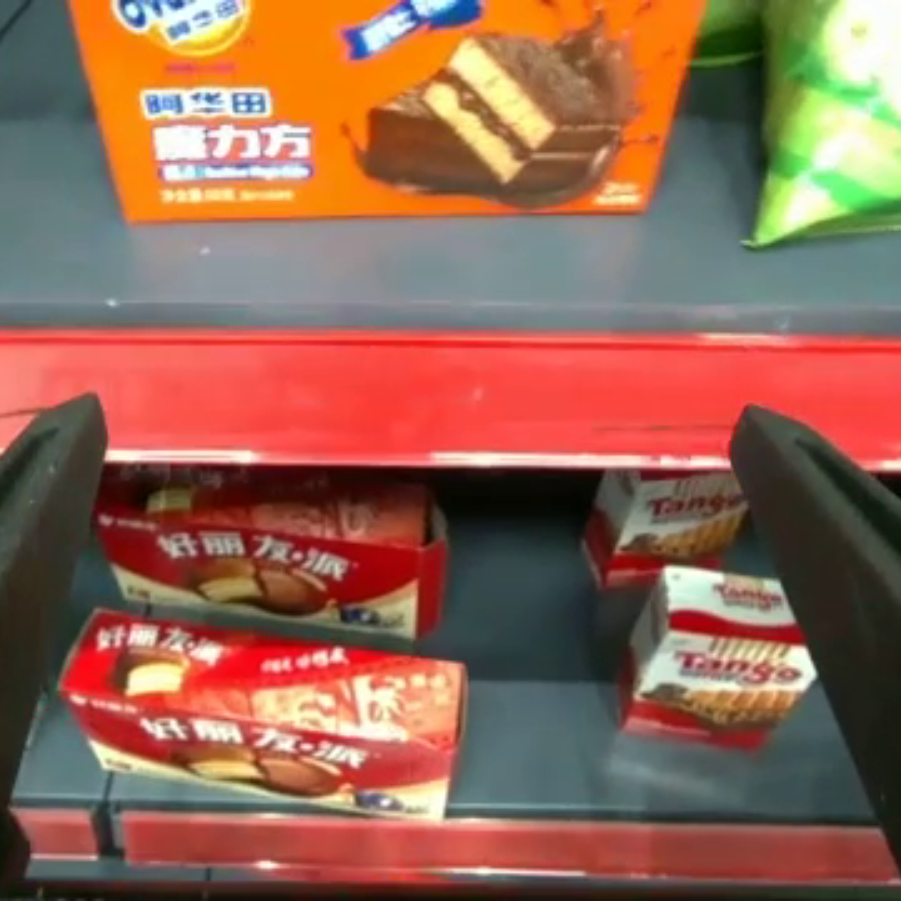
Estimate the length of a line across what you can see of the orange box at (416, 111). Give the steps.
Real span ≈ 17.9 cm
Opposite edges: (96, 111), (674, 111)
Apparent span = 674 - 96 = 578 px
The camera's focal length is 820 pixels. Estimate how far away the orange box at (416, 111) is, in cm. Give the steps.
Depth = focal length * real span / apparent span = 820 * 17.9 / 578 = 25.4 cm
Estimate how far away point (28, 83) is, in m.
0.357
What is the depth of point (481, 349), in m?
0.244
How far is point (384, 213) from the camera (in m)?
0.279
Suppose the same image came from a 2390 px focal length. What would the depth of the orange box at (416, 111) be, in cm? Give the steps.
Depth = focal length * real span / apparent span = 2390 * 17.9 / 578 = 74.0 cm
